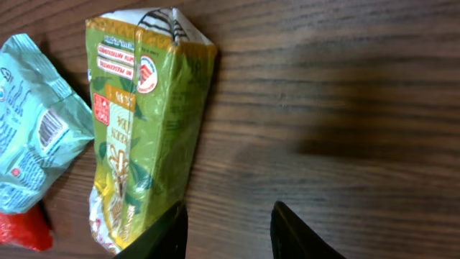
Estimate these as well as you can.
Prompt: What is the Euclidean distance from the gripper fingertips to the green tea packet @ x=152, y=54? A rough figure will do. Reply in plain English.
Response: About 0.07 m from the green tea packet @ x=152, y=54.

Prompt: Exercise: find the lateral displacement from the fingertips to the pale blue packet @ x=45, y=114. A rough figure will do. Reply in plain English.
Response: Probably 0.12 m left.

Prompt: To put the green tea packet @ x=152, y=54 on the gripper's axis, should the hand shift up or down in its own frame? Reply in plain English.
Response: For pointing at the green tea packet @ x=152, y=54, the required vertical shift in the gripper's own frame is up.

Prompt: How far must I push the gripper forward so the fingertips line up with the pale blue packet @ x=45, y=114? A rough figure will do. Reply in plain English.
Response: Still 0.06 m.

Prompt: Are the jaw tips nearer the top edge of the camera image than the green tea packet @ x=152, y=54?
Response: No.

